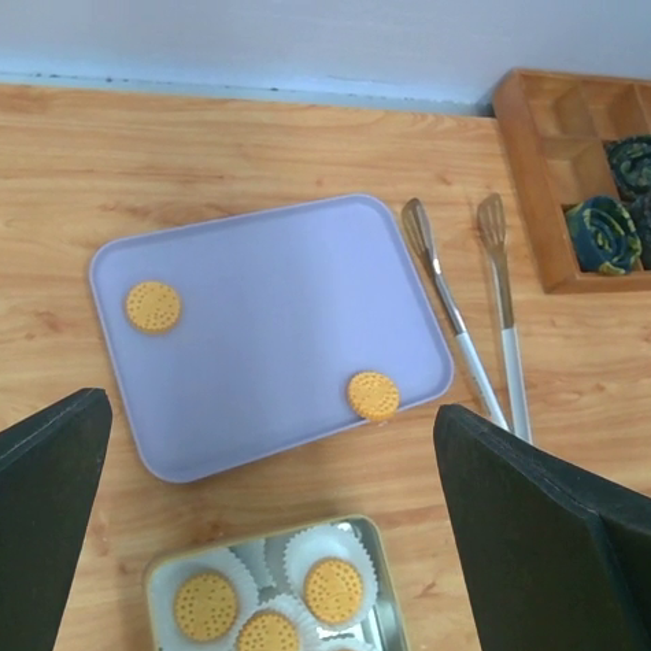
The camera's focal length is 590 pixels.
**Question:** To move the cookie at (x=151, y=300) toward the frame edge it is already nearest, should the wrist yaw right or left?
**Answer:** right

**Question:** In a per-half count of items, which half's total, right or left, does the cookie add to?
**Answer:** left

